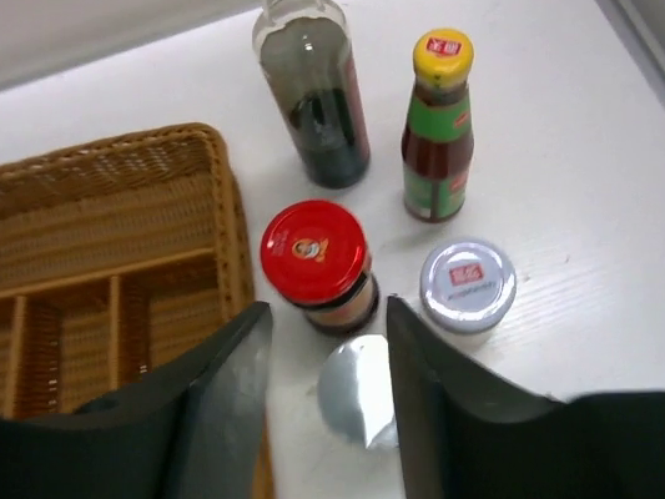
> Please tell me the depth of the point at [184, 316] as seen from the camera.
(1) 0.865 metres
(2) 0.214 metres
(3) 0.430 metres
3
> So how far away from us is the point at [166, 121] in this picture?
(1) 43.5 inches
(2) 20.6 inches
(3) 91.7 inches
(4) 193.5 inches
2
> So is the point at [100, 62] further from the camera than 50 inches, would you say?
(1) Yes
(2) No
2
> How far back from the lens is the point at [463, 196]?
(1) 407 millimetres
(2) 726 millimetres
1
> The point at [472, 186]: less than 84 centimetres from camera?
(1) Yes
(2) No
1
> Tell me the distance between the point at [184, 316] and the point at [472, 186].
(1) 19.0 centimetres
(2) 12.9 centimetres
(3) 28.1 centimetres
3
